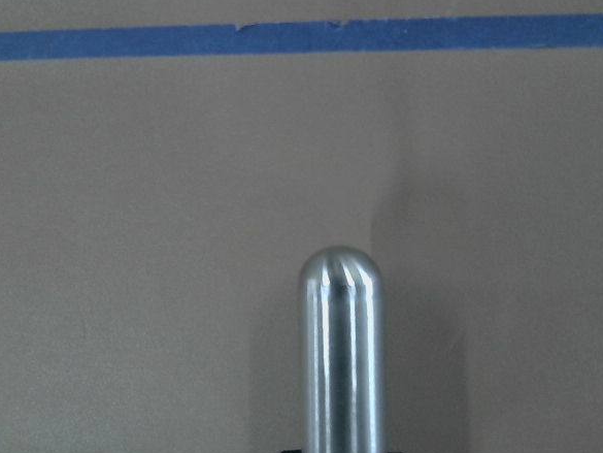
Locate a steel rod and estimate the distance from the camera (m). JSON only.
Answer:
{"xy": [341, 363], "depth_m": 0.154}

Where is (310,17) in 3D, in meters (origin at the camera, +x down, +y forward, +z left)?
(-0.069, 0.157, -0.003)

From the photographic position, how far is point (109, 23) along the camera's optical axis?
166mm

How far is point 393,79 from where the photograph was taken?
0.156 metres

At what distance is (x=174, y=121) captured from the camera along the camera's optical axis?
168 millimetres

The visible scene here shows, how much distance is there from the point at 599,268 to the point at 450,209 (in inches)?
2.04

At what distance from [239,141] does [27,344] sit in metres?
0.117

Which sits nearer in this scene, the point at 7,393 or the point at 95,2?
the point at 95,2

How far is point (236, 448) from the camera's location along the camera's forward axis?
18.4 cm

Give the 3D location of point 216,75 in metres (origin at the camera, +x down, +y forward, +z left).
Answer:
(-0.051, 0.164, 0.029)

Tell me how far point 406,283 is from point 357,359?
3.1cm

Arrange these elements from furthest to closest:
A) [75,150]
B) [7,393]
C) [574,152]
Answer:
[7,393], [75,150], [574,152]

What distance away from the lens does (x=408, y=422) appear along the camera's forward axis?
0.172 meters

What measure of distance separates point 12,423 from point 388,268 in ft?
0.539

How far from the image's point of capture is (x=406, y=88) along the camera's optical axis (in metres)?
0.155

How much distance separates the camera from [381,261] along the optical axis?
16.5cm

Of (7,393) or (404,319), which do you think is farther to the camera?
(7,393)

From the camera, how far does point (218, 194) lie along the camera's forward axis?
0.557ft
